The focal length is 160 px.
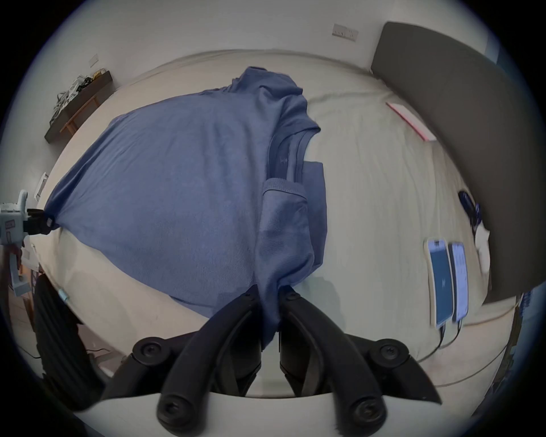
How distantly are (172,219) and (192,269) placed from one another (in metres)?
0.071

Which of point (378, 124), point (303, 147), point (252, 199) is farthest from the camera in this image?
point (378, 124)

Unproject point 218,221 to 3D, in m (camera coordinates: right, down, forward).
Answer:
(-0.064, 0.003, 0.181)

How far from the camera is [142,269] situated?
0.149 meters

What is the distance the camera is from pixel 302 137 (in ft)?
0.831

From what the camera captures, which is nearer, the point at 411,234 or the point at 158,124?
the point at 411,234

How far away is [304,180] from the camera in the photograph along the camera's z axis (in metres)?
0.215

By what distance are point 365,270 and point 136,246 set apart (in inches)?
11.52

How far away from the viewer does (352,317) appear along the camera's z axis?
14.9 cm

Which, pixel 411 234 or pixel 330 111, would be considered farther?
pixel 330 111

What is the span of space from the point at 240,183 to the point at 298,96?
0.289 m

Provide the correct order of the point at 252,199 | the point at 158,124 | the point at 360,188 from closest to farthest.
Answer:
the point at 252,199 < the point at 360,188 < the point at 158,124

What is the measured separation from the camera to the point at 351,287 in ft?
0.536

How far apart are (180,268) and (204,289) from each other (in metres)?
0.038

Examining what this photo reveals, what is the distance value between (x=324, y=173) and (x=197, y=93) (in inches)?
16.26

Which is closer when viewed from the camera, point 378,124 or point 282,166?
point 282,166

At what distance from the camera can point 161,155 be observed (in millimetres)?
228

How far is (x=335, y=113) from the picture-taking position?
30.8 centimetres

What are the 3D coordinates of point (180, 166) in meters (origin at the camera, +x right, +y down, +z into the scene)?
(-0.145, -0.082, 0.217)

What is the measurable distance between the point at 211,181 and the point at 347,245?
19.5 centimetres

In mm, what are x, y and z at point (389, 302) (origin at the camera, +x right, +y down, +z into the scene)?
(149, 107, 154)

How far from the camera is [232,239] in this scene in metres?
0.172

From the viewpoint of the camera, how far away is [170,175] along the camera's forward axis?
0.211 metres
